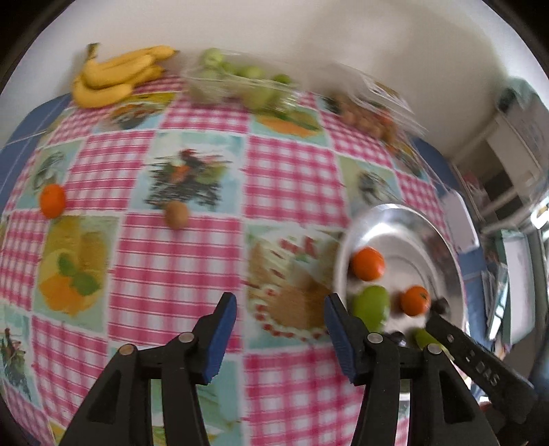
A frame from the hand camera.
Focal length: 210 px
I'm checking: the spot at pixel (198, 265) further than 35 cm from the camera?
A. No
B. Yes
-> A.
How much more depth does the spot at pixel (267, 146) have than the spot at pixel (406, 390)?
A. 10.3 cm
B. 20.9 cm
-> A.
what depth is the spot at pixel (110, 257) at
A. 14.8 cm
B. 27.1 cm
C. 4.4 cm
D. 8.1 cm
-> A.
